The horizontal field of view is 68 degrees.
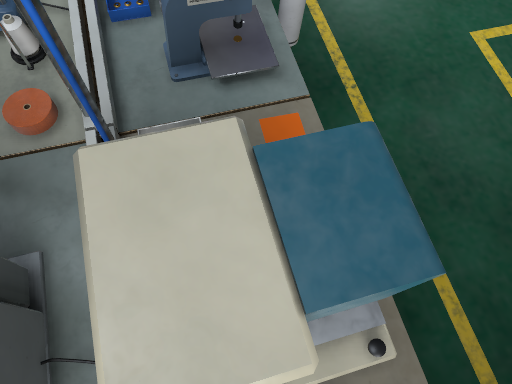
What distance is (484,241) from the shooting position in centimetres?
201.8

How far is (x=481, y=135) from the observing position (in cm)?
229.0

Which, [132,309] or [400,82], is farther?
[400,82]

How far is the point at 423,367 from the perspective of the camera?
5.753ft

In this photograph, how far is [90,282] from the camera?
0.504m

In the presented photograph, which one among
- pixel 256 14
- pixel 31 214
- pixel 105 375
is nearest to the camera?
pixel 105 375

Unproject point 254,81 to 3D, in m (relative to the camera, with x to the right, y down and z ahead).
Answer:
(-0.005, -0.393, 1.359)

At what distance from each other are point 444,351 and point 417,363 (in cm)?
94.3

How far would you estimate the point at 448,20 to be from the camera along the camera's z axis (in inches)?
104.94

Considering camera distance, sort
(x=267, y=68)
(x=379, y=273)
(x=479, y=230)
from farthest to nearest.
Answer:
(x=479, y=230) → (x=267, y=68) → (x=379, y=273)

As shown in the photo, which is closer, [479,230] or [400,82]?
[479,230]

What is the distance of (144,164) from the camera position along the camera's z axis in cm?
57.2

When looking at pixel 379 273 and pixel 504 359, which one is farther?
pixel 504 359

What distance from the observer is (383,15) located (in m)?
2.651

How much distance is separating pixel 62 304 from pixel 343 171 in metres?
0.855

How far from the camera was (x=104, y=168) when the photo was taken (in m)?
0.566

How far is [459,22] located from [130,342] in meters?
3.025

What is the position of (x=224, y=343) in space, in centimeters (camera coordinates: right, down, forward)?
(-3.9, 19.0, 47.8)

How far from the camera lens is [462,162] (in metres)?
2.206

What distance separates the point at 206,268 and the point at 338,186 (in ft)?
0.752

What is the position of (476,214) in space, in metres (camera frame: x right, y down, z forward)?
(1.200, 0.122, 2.078)

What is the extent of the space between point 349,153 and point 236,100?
79.7cm

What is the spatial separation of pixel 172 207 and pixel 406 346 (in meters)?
0.814
